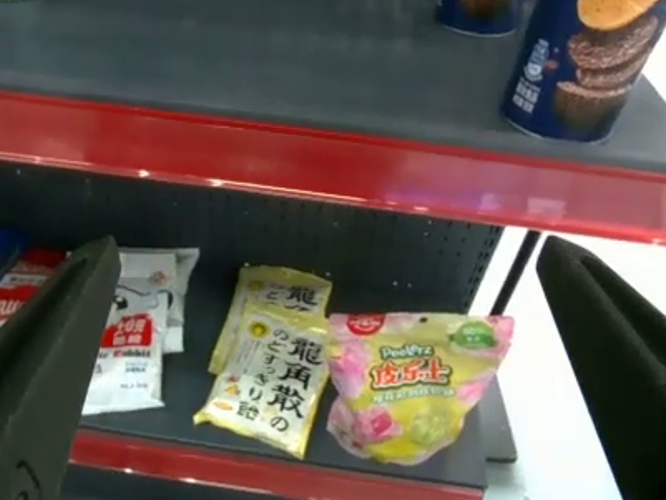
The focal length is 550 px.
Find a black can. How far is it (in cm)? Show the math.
Location: (602, 15)
Endpoints: (533, 16), (640, 69)
Apparent size = √((640 − 533)² + (69 − 16)²) = 119 px
Actual size ≈ 6.1 cm
Depth = focal length × actual size ÷ apparent size = 550 × 6.1 ÷ 119 = 28.2 cm
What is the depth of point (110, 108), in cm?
31.0
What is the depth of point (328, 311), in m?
0.77
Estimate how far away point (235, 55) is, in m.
0.37
